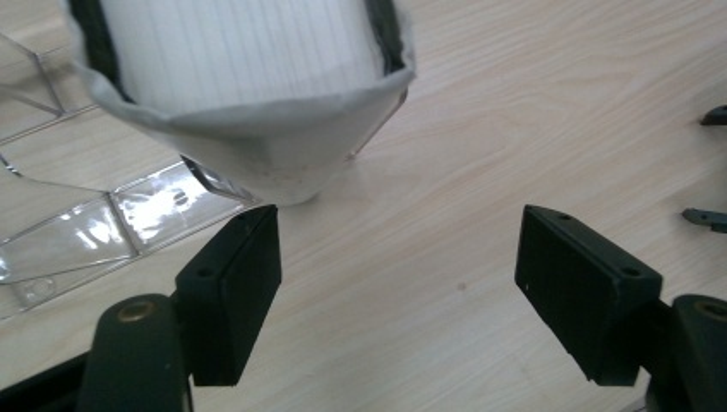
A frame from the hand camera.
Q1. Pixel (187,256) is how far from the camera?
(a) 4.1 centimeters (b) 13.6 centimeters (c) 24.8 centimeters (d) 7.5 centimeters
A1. (c) 24.8 centimeters

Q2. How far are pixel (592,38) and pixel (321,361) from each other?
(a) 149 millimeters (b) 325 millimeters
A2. (b) 325 millimeters

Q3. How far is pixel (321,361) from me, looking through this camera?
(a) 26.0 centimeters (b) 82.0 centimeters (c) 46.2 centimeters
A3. (a) 26.0 centimeters

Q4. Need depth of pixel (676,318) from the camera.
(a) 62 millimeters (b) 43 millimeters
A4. (a) 62 millimeters

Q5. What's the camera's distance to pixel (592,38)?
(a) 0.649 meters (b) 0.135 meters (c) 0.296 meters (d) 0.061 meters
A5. (c) 0.296 meters

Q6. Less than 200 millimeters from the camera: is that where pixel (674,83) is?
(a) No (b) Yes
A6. (a) No

